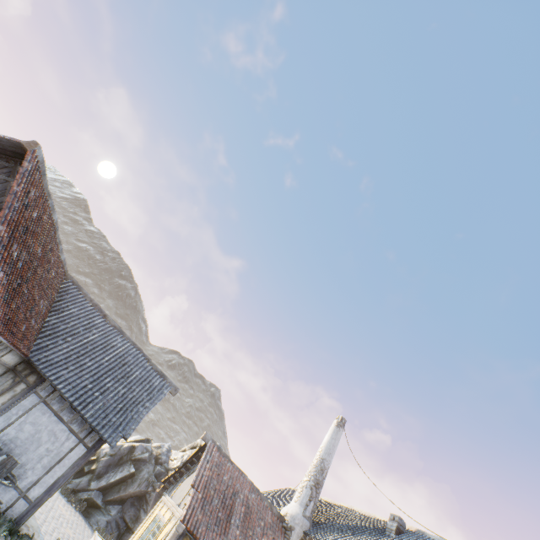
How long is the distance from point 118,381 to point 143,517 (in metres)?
10.6

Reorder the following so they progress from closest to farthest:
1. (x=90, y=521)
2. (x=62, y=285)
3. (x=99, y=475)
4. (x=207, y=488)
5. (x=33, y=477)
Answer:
(x=33, y=477)
(x=207, y=488)
(x=62, y=285)
(x=90, y=521)
(x=99, y=475)

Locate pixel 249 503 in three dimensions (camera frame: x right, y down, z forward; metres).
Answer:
(-0.97, 10.98, 12.70)

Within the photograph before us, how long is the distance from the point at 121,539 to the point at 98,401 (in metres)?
11.5

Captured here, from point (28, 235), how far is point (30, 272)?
1291 mm

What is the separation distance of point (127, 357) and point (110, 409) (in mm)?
2606

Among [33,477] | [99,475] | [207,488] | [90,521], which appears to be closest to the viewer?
[33,477]

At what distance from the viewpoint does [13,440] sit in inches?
345

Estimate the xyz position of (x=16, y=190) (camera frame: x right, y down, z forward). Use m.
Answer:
(-5.86, -1.84, 6.24)

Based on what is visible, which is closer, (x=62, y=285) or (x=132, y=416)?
(x=132, y=416)

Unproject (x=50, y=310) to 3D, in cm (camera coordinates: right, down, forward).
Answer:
(-894, 163, 1098)

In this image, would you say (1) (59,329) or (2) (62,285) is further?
(2) (62,285)

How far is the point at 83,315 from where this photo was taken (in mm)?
11992

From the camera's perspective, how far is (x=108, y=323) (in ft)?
41.9

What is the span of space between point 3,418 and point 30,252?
19.1 ft

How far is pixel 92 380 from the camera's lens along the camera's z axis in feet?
33.6

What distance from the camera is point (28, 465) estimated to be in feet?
28.5

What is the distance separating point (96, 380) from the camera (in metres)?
10.4

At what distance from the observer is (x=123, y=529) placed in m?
15.2

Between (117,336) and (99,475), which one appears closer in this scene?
(117,336)

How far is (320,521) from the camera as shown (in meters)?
14.2

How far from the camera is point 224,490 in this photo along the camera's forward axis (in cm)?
1212

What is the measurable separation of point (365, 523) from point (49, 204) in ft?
65.9
